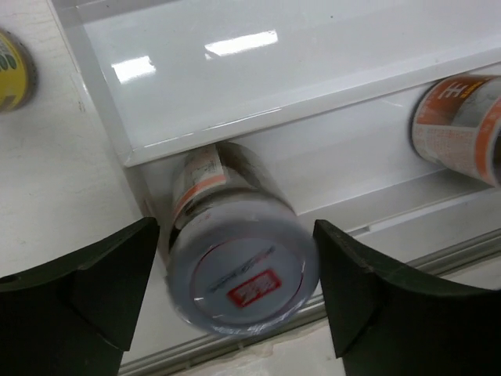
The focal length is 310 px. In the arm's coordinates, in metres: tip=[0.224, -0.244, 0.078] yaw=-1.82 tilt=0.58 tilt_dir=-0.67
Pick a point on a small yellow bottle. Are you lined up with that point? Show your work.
Small yellow bottle: at (18, 72)
Going straight down, the gripper lands at: (233, 225)
Offset right in the picture ≈ -0.093 m
Offset up in the picture ≈ 0.071 m
Picture right, in the arm's axes = (cos(yaw), sin(yaw)) = (cos(-1.82), sin(-1.82)) = (-0.247, -0.969)
Picture up, in the arm's axes = (-sin(yaw), cos(yaw)) = (0.969, -0.247)
Move = offset right × picture right + offset up × picture up = -0.093 × (-0.247, -0.969) + 0.071 × (0.969, -0.247) = (0.092, 0.073) m
Goal = tip + move = (0.224, -0.244) + (0.092, 0.073) = (0.316, -0.171) m
Distance to move = √(0.092² + 0.073²) = 0.117 m
Lined up (within 0.02 m)? 0.117 ≥ 0.02, so no
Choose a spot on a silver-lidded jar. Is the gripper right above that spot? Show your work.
Silver-lidded jar: at (243, 266)
Going straight down, the gripper lands at: (233, 225)
Offset right in the picture ≈ -0.004 m
Offset up in the picture ≈ 0.002 m
Picture right, in the arm's axes = (cos(yaw), sin(yaw)) = (cos(-1.82), sin(-1.82)) = (-0.247, -0.969)
Picture up, in the arm's axes = (-sin(yaw), cos(yaw)) = (0.969, -0.247)
Move = offset right × picture right + offset up × picture up = -0.004 × (-0.247, -0.969) + 0.002 × (0.969, -0.247) = (0.003, 0.003) m
Goal = tip + move = (0.224, -0.244) + (0.003, 0.003) = (0.227, -0.241) m
Distance to move = √(0.003² + 0.003²) = 0.004 m
Lined up (within 0.02 m)? 0.004 < 0.02, so yes
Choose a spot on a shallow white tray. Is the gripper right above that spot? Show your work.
Shallow white tray: at (185, 74)
Going straight down, the gripper lands at: (233, 225)
Offset right in the picture ≈ -0.013 m
Offset up in the picture ≈ 0.069 m
Picture right, in the arm's axes = (cos(yaw), sin(yaw)) = (cos(-1.82), sin(-1.82)) = (-0.247, -0.969)
Picture up, in the arm's axes = (-sin(yaw), cos(yaw)) = (0.969, -0.247)
Move = offset right × picture right + offset up × picture up = -0.013 × (-0.247, -0.969) + 0.069 × (0.969, -0.247) = (0.070, -0.004) m
Goal = tip + move = (0.224, -0.244) + (0.070, -0.004) = (0.294, -0.248) m
Distance to move = √(0.070² + (-0.004)²) = 0.070 m
Lined up (within 0.02 m)? 0.070 ≥ 0.02, so no
